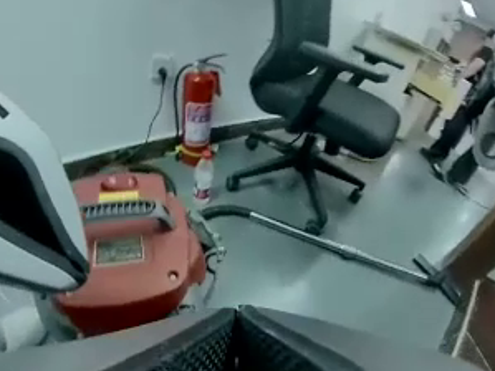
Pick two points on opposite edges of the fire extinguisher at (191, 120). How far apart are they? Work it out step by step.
Real size: about 46.3 cm
Opposite edges: (185, 162), (202, 59)
Size in pixels = sqrt((202 - 185)^2 + (162 - 59)^2) = 104 px
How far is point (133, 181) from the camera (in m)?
0.405
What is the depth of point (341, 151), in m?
1.514
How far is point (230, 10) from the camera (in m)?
0.926
